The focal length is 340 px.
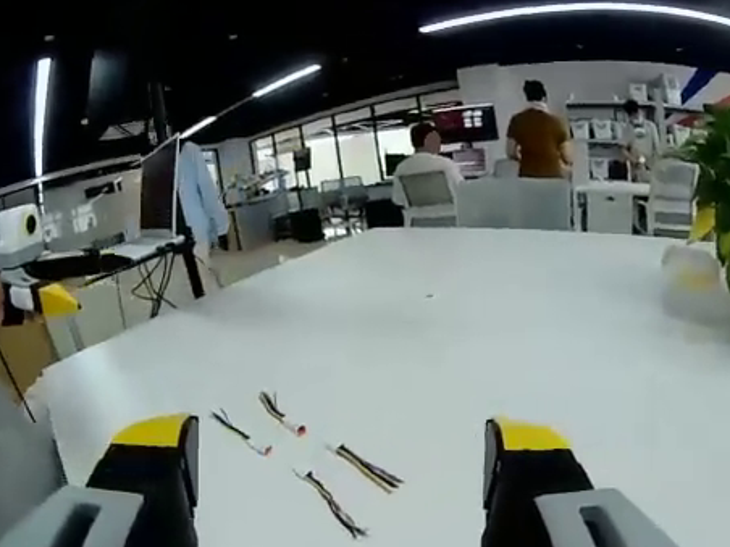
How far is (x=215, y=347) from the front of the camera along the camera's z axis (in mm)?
492

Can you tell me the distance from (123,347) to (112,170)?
18.163 feet

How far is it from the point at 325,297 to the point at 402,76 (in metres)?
5.87

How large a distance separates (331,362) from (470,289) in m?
0.30

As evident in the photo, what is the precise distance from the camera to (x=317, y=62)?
4147mm

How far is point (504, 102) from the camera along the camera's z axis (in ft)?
15.60

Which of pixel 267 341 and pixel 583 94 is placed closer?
pixel 267 341

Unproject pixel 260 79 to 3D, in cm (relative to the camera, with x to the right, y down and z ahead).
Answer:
(-146.7, -286.2, 426.4)

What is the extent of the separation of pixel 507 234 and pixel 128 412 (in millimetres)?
1024

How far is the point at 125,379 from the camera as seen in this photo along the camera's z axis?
400 millimetres

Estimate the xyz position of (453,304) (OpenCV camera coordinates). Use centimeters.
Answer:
(14.6, 5.0, 55.0)

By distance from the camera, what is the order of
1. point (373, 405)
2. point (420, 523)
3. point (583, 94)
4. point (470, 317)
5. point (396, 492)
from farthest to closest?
point (583, 94) > point (470, 317) > point (373, 405) > point (396, 492) > point (420, 523)

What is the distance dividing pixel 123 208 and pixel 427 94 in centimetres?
562.8

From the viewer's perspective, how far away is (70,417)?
30.0cm

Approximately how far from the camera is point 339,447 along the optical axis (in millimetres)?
276

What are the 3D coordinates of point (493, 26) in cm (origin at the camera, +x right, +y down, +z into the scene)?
(187.3, -339.6, 357.8)

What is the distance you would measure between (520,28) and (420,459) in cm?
537.0

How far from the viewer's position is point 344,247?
107.3 centimetres

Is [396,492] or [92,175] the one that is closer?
[396,492]

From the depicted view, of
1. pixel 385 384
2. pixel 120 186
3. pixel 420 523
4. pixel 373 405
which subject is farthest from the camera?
pixel 120 186

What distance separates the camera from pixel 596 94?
3.75m

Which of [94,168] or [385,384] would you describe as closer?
[385,384]

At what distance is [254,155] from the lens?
5658 mm
